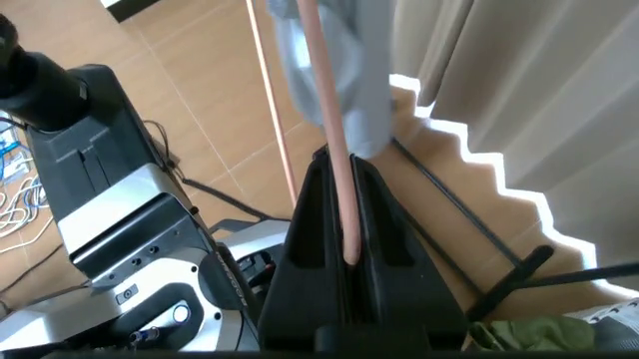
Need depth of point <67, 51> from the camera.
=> Somewhere near 1452 mm.
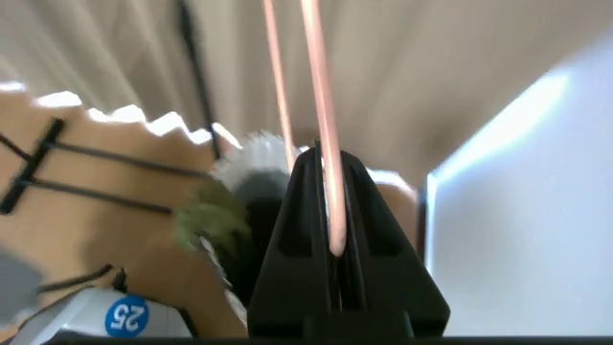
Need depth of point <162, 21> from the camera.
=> Somewhere near 800 mm.
